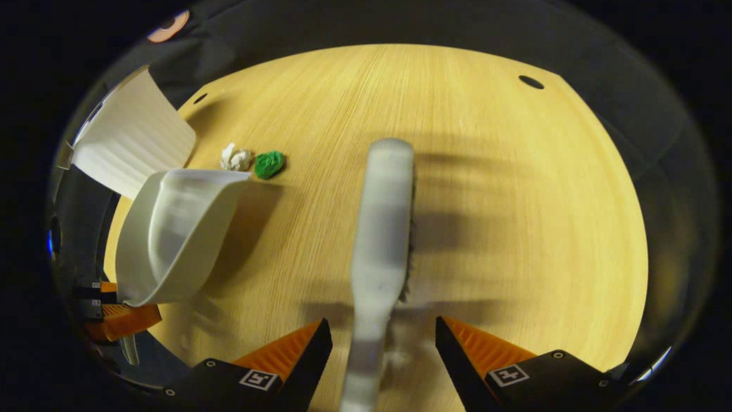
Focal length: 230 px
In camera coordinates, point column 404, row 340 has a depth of 13.9 cm.
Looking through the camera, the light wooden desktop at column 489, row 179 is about 19.2 cm away.
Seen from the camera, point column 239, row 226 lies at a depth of 19.8 cm.
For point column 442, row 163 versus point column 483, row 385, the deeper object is point column 442, row 163.
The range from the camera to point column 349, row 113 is 24.9 cm.
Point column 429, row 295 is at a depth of 15.3 cm.
